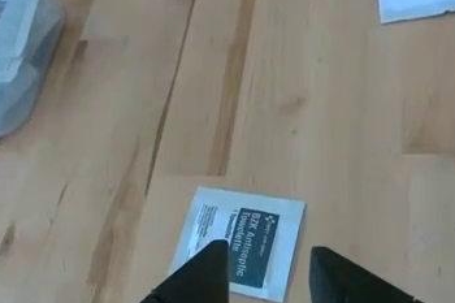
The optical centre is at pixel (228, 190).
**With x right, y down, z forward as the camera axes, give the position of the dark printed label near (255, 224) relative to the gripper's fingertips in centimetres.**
(0.3, -0.2, 9.6)

